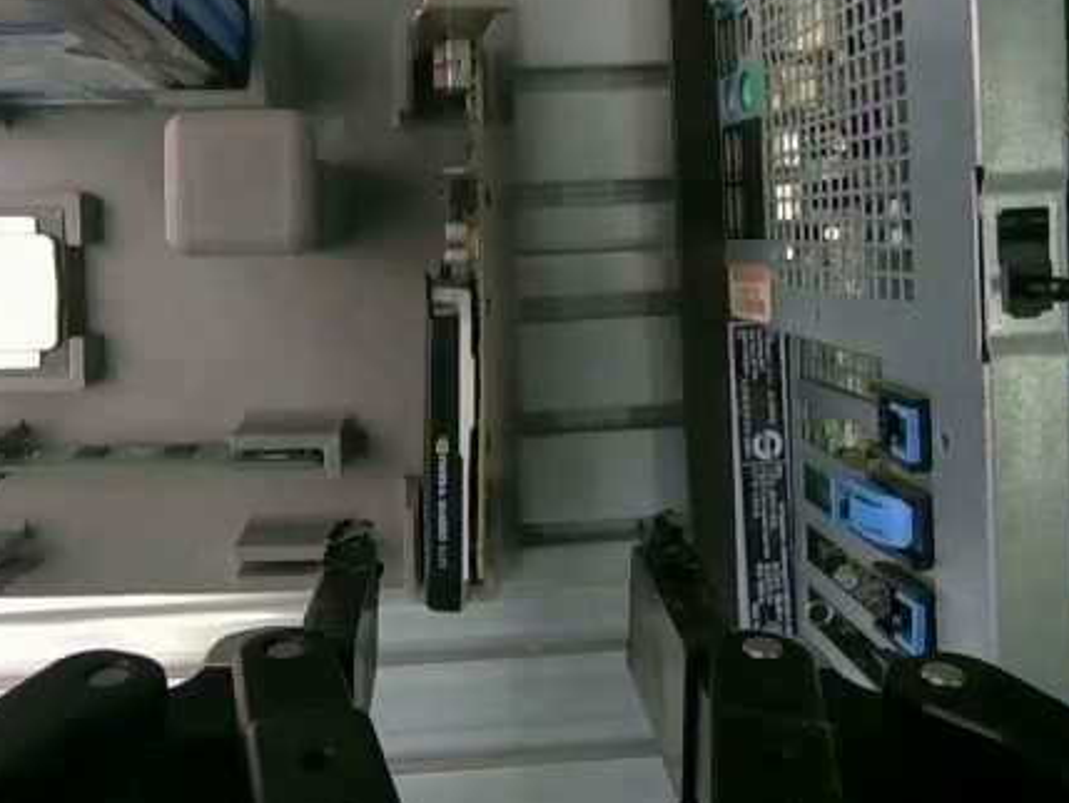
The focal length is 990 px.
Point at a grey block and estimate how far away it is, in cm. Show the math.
Position in the image: (240, 165)
Endpoints: (165, 183), (317, 183)
Size in pixels = 317 − 165 = 152 px
Physical size ≈ 3.0 cm
Depth = focal length × physical size ÷ size in pixels = 990 × 3.0 ÷ 152 = 19.5 cm
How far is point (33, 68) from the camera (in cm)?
26.3
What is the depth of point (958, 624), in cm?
19.1
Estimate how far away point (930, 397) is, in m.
0.198
